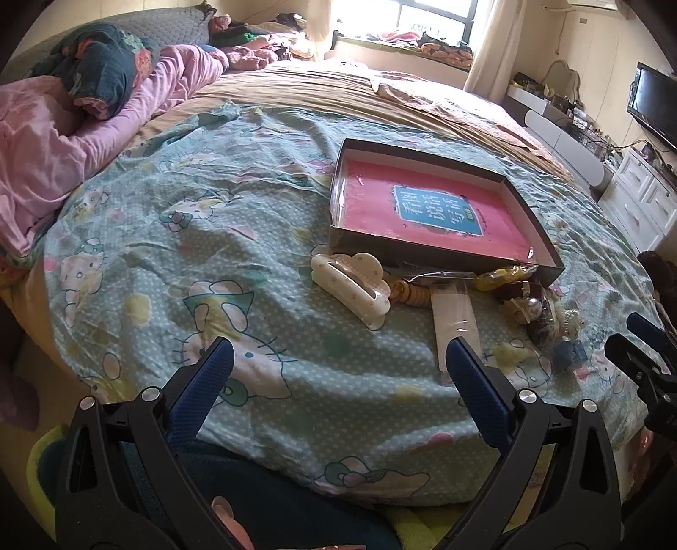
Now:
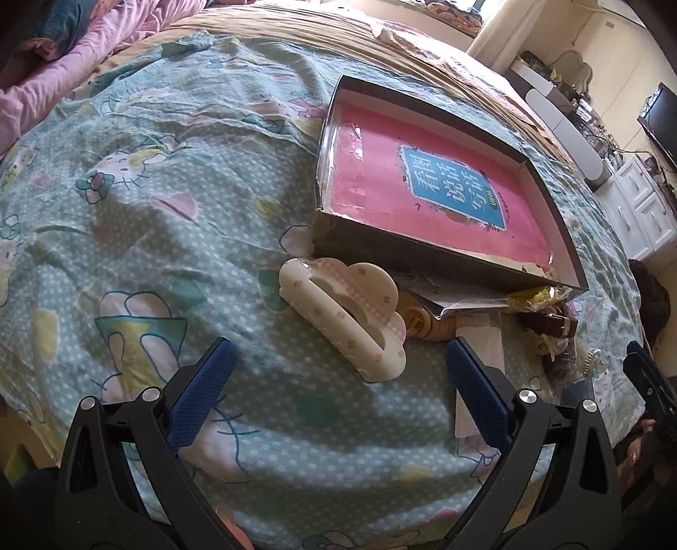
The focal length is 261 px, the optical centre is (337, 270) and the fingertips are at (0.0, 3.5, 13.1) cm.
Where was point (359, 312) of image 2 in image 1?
[359, 281]
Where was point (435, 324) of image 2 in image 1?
[413, 291]
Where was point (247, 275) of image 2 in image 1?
[291, 269]
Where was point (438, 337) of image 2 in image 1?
[418, 302]
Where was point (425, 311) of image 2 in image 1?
[405, 282]
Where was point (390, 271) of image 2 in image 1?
[380, 259]
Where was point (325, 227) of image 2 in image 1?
[337, 237]
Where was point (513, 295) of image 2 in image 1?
[483, 275]
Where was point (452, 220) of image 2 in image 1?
[432, 232]
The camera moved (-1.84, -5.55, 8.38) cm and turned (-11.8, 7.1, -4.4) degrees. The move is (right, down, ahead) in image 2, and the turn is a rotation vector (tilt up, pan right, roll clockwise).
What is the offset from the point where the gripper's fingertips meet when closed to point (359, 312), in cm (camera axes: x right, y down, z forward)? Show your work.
In image 1: (359, 281)
Lens distortion: small
With the camera's turn undone = (359, 281) rotated by (11.8, -7.1, 4.4) degrees = (328, 227)
Parallax in y = 227 - 312 = -85 px
Pixels from centre = 227 - 270 = -43 px
Depth = (focal length * move down - pixels from centre * move ahead) / parallax = (261 * (-5.55) - (-43) * 8.38) / (-85) = (-1448.55 - (-360.34)) / (-85) = -1088.21 / (-85) = 12.8 cm
Right of the camera = (x - centre x) * depth / focal length = (359 - 337) * 12.8 / 261 = 1.1 cm
Down from the camera = (y - centre y) * depth / focal length = (312 - 270) * 12.8 / 261 = 2.1 cm
Offset = (right, down, depth) - fingertips = (1.1, 2.1, 12.8) - (0.0, 3.5, 13.1) = (1.1, -1.4, -0.3) cm
Between the fingers? maybe
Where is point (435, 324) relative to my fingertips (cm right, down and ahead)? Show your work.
In image 1: (413, 291)
Lens distortion: small
With the camera's turn undone = (413, 291) rotated by (11.8, -7.1, 4.4) degrees = (379, 242)
Parallax in y = 242 - 324 = -82 px
Pixels from centre = 242 - 270 = -28 px
Depth = (focal length * move down - pixels from centre * move ahead) / parallax = (261 * (-5.55) - (-28) * 8.38) / (-82) = (-1448.55 - (-234.64)) / (-82) = -1213.91 / (-82) = 14.8 cm
Right of the camera: about 6.0 cm
Down from the camera: about 3.3 cm
Offset = (right, down, depth) - fingertips = (6.0, 3.3, 14.8) - (0.0, 3.5, 13.1) = (6.0, -0.2, 1.7) cm
Between the fingers? no
